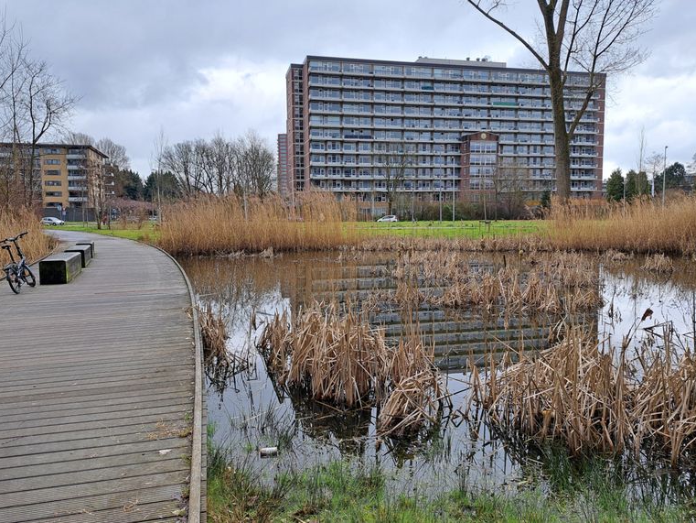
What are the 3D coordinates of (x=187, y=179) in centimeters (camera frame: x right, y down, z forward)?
(-1781, -911, 5805)

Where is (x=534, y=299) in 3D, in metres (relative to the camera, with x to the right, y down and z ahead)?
(2.89, 0.60, 8.14)

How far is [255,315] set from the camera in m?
7.00

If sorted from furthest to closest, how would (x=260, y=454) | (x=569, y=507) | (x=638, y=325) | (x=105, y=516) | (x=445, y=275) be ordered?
(x=445, y=275)
(x=638, y=325)
(x=260, y=454)
(x=569, y=507)
(x=105, y=516)

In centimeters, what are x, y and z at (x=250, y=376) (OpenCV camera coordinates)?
(-98, 115, 526)

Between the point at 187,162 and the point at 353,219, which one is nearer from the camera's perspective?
the point at 353,219

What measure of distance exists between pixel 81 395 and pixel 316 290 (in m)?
6.47

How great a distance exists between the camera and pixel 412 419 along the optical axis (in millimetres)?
3946

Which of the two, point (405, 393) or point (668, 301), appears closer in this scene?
point (405, 393)

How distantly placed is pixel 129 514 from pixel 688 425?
336cm

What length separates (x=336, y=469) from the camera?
10.9 feet

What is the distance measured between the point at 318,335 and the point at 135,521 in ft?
8.99

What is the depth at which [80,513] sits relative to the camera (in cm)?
230

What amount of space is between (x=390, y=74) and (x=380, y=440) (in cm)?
7862

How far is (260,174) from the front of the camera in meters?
55.0

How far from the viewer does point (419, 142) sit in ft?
251

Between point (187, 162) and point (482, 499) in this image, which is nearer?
point (482, 499)

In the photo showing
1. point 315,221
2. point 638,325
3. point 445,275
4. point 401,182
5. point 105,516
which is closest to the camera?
point 105,516

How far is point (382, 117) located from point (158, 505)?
77426 mm

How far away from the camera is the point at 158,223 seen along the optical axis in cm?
1860

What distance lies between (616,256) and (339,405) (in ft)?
41.5

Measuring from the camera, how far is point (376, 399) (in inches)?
178

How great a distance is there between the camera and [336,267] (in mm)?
13570
